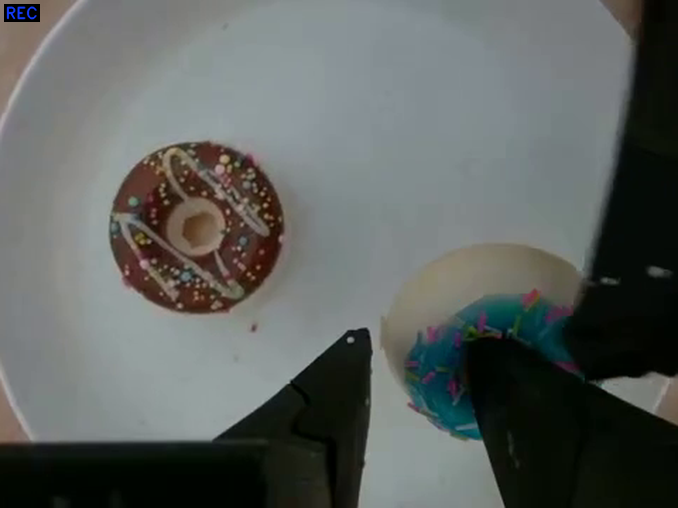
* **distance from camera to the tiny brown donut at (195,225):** 12.8 centimeters
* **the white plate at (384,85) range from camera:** 13.9 centimeters
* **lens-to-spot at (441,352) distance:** 10.1 centimeters
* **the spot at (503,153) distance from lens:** 14.1 centimeters
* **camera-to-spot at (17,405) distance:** 12.8 centimeters
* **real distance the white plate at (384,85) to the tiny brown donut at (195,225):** 6.9 centimeters
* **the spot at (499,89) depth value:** 13.9 centimeters
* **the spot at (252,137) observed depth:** 13.7 centimeters
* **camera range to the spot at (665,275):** 7.3 centimeters
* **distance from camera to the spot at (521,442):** 7.4 centimeters
